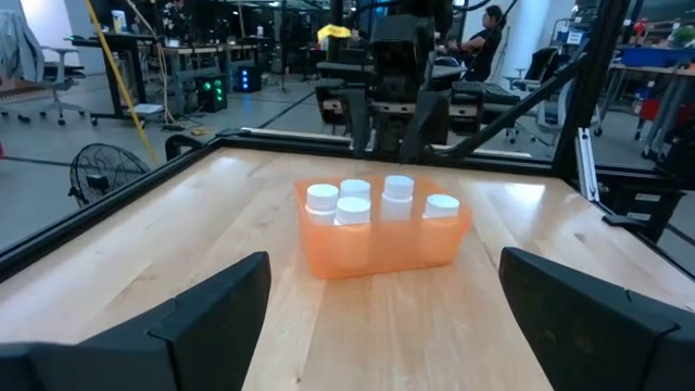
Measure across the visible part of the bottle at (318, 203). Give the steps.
Actual size ≈ 3.2 cm
Endpoints: (306, 202), (335, 205)
Size in pixels = √((335 − 306)² + (205 − 202)²) = 29 px
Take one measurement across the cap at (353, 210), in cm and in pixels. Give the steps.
Actual size ≈ 3.7 cm
Endpoints: (337, 210), (369, 210)
Size in pixels = 369 − 337 = 32 px
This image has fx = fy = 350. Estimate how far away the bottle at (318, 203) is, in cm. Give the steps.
Distance from the camera = focal length × actual size ÷ size in pixels = 350 × 3.2 ÷ 29 = 38.6 cm
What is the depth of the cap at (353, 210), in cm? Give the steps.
Distance from the camera = focal length × actual size ÷ size in pixels = 350 × 3.7 ÷ 32 = 40.5 cm
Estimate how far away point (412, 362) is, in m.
0.277
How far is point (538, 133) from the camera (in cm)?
345.8
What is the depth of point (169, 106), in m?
3.996
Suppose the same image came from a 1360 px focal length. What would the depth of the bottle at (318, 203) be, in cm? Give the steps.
Distance from the camera = focal length × actual size ÷ size in pixels = 1360 × 3.2 ÷ 29 = 150.1 cm
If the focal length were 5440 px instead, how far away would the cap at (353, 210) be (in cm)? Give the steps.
Distance from the camera = focal length × actual size ÷ size in pixels = 5440 × 3.7 ÷ 32 = 629.0 cm
